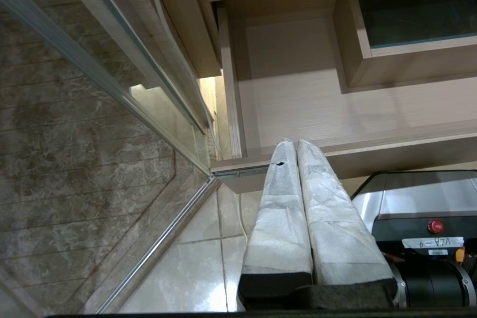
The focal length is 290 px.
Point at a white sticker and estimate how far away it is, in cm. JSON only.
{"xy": [427, 242], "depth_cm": 56.3}
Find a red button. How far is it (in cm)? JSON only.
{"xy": [435, 226], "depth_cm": 56.0}
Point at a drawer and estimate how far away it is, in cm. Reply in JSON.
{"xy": [431, 113], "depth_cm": 61.1}
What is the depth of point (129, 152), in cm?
83.0
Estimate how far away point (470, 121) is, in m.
0.600
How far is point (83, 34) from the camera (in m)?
0.276
